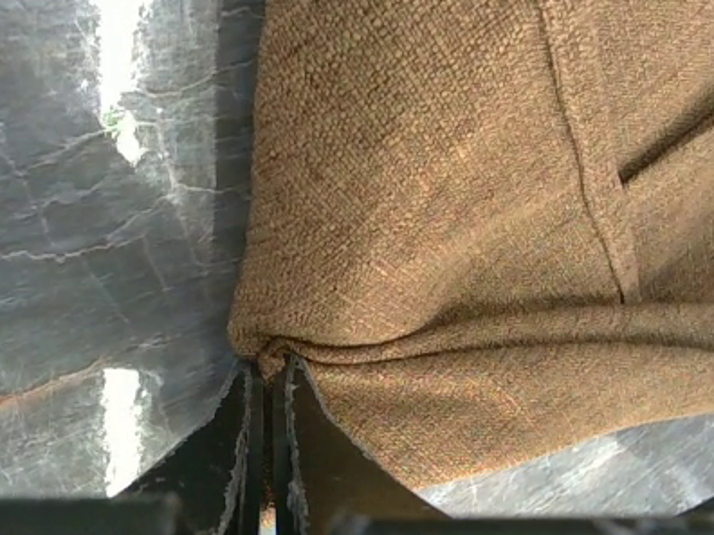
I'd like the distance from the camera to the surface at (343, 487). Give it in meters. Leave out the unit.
0.081
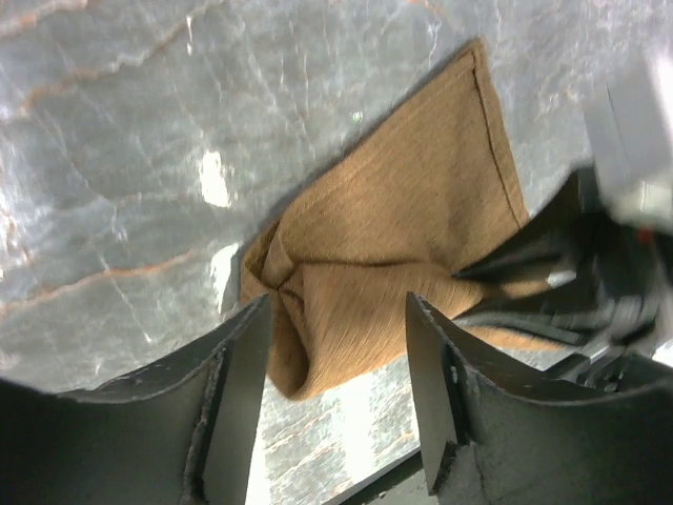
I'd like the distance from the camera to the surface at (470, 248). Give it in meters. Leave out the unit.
0.282
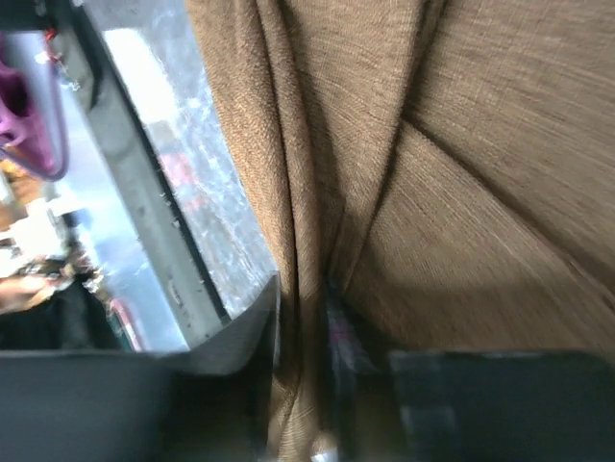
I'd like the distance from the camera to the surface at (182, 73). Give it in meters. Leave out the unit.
0.198
